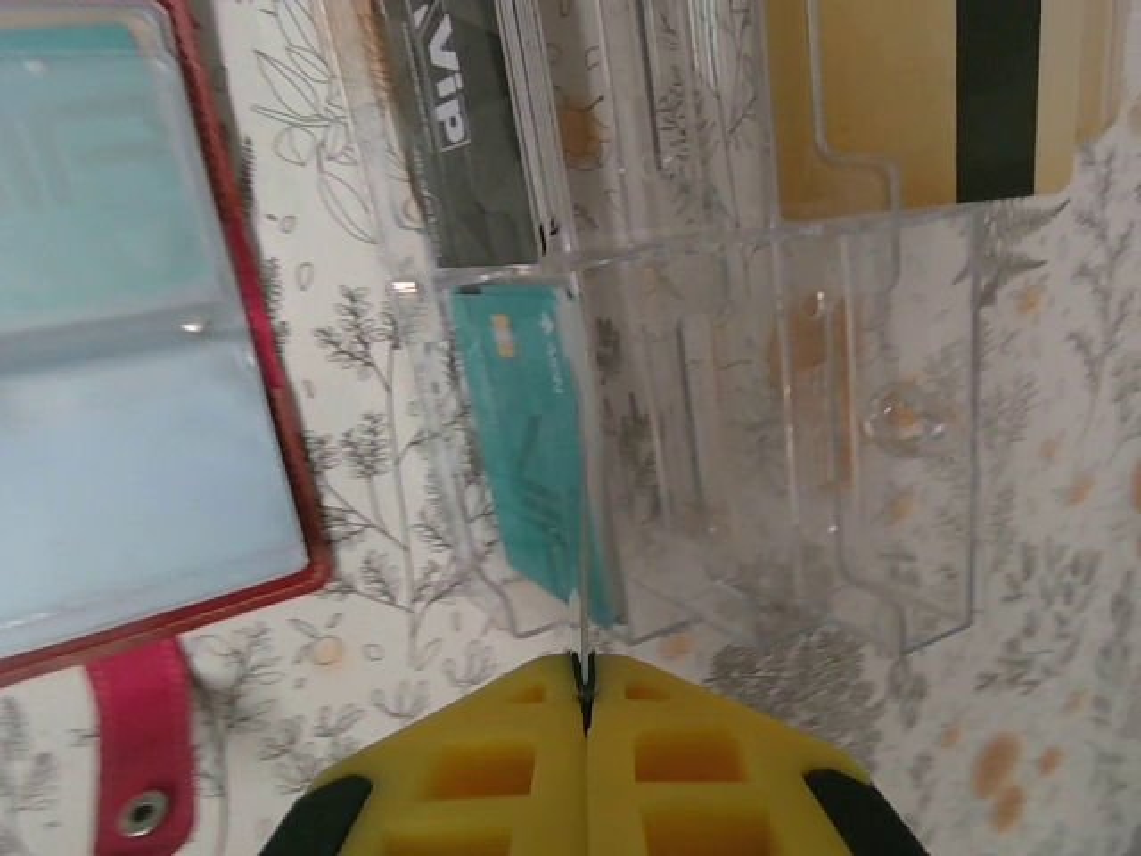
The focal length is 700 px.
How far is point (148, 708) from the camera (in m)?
0.177
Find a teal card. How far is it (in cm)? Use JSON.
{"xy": [517, 366], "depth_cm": 17.1}
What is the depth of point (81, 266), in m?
0.149
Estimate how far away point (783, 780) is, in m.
0.061
